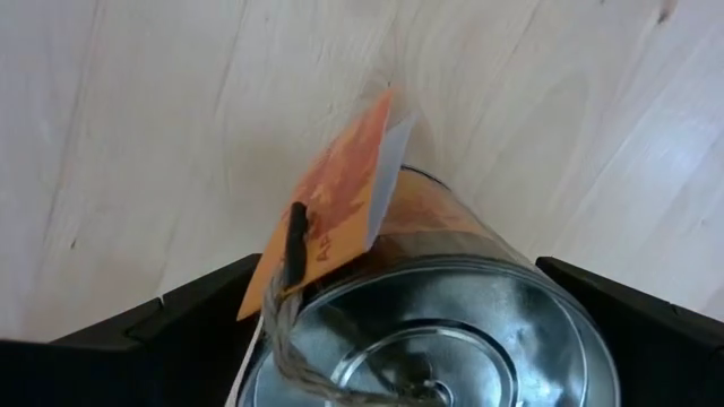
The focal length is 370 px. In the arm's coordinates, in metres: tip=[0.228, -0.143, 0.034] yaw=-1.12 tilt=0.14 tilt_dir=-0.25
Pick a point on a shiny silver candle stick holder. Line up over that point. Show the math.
Shiny silver candle stick holder: pixel (454, 305)
Where the gripper would land: (399, 271)
Gap right in the picture ≈ 0.004 m
Gap up in the picture ≈ 0.008 m (as if seen from straight overhead; perspective puts the point's pixel below the landing spot)
Picture right, in the arm's axes = (cos(yaw), sin(yaw)) = (cos(-1.12), sin(-1.12)) = (0.436, -0.900)
Picture up, in the arm's axes = (-sin(yaw), cos(yaw)) = (0.900, 0.436)
Move = gap right · picture right + gap up · picture up = 0.004 · (0.436, -0.900) + 0.008 · (0.900, 0.436) = (0.009, 0.000) m
New position = tip + move = (0.228, -0.143) + (0.009, 0.000) = (0.237, -0.143) m
Distance to move = √(0.009² + 0.000²) = 0.009 m
Lined up to begin with (within 0.02 m)? 0.009 < 0.02, so yes
